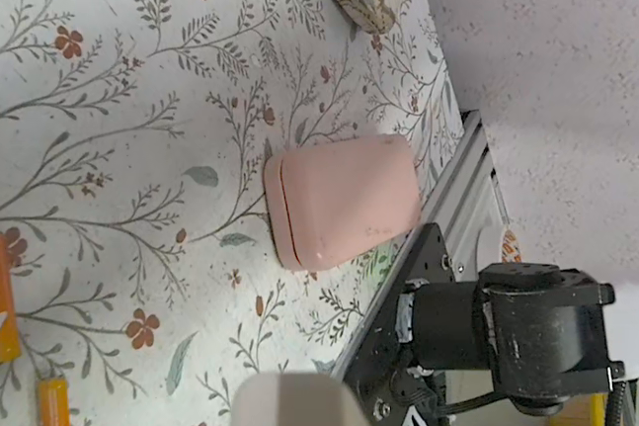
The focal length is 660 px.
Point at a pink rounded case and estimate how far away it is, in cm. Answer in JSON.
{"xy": [343, 201], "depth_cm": 41.3}
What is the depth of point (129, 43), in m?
0.319
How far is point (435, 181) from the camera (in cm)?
63.3
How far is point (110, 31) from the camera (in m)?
0.309
